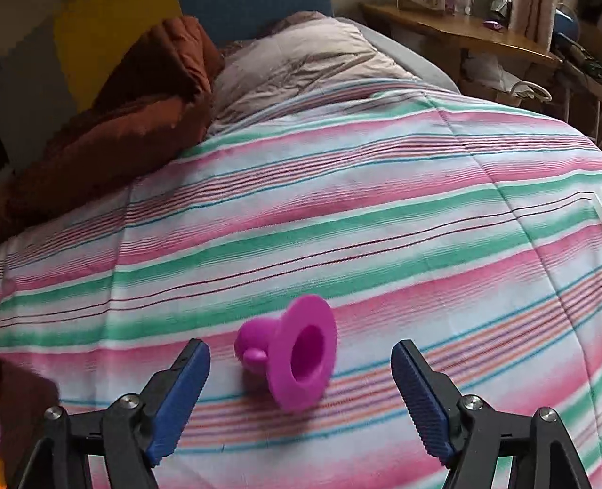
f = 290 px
[request] If I'm looking through this camera, how far away is pixel [307, 122]?
[reply] approximately 27.8 cm
[request] If I'm looking through this camera, how far away is pixel [287, 318]?
[reply] approximately 11.4 cm
[request] If I'm looking through this camera, how far away is pixel [219, 389]?
[reply] approximately 14.3 cm
[request] If I'm looking through this camera, how far away is pixel [425, 246]?
[reply] approximately 17.9 cm
[request] If I'm looking through this camera, how far away is pixel [224, 256]?
[reply] approximately 19.2 cm
[request] If I'm looking through this camera, how far away is pixel [372, 368]?
[reply] approximately 14.1 cm
[request] depth of pixel [338, 205]
[reply] approximately 20.6 cm
[request] Please estimate how far pixel [425, 246] lies from pixel [224, 256].
[reply] approximately 13.4 cm
